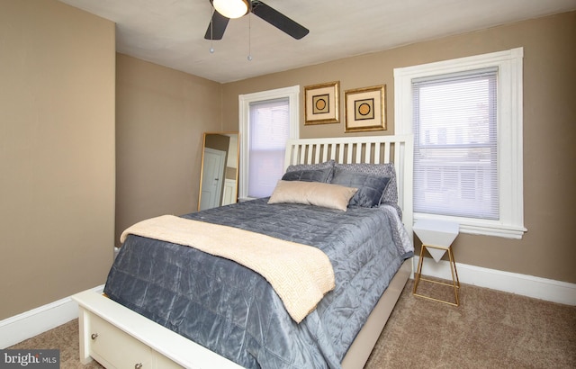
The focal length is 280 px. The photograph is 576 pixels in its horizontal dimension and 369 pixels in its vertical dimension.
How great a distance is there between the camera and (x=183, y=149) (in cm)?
397

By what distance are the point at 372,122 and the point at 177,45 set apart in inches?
89.3

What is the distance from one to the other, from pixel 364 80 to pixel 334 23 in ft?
3.02

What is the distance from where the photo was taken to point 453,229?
2.49 metres

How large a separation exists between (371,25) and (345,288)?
2.28 meters

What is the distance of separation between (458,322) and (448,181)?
1.35 m

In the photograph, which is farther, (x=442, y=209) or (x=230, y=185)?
(x=230, y=185)

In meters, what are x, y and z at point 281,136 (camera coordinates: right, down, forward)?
(-0.09, -0.67, 3.98)

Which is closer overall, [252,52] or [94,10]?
[94,10]

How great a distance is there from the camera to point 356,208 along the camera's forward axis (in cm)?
256

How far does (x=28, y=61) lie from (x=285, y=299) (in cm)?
245

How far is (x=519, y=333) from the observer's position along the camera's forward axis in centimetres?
200

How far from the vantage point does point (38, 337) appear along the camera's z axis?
2053 mm

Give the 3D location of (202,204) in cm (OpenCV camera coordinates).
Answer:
(-127, 30, 419)

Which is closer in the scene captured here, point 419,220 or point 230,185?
point 419,220

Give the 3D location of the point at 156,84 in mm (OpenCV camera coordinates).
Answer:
(-1663, -1266, 3586)

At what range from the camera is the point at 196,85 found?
4094mm

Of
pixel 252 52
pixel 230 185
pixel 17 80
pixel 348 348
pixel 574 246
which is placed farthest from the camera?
pixel 230 185

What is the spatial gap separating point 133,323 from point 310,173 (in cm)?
208

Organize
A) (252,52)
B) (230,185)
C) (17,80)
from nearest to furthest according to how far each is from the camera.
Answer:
(17,80) < (252,52) < (230,185)

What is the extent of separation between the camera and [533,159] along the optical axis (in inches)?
98.0

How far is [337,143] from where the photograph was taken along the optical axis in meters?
3.38

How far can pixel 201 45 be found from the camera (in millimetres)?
3002
